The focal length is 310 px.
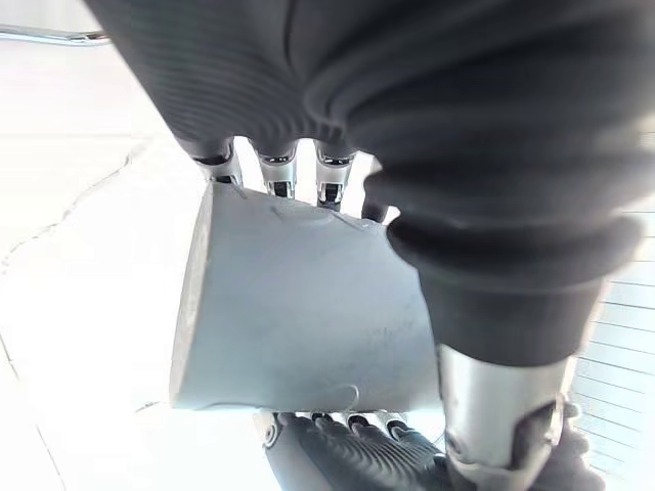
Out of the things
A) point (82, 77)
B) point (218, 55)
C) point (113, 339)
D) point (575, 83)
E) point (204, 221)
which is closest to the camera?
point (575, 83)

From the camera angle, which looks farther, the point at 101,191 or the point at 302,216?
the point at 101,191

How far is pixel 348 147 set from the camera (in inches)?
4.65

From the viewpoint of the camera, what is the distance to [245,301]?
0.081 m

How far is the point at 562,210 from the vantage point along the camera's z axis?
48mm

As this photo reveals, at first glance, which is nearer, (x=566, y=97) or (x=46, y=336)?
(x=566, y=97)

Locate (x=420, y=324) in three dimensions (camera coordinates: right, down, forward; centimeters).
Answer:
(2.8, 2.3, 10.4)

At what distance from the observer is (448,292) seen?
0.199 feet

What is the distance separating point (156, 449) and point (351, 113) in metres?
0.882

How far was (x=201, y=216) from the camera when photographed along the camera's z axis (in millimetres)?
86

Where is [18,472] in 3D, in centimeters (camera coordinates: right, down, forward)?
(-50.9, 34.6, 47.4)

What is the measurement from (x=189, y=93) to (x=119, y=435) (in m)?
0.811

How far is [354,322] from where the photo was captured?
0.312 ft

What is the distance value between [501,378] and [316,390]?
0.054 meters

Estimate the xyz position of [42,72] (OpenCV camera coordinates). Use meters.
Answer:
(-0.456, -0.283, 0.466)

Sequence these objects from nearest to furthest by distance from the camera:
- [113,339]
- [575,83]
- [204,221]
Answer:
[575,83] < [204,221] < [113,339]

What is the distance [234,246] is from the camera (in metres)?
0.081

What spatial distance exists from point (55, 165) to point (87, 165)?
42 millimetres

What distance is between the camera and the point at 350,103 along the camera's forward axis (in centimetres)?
6.0

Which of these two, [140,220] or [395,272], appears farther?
[140,220]

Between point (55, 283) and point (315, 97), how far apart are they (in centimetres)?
66.9

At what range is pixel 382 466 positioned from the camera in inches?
3.43

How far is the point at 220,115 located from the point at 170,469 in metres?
0.916
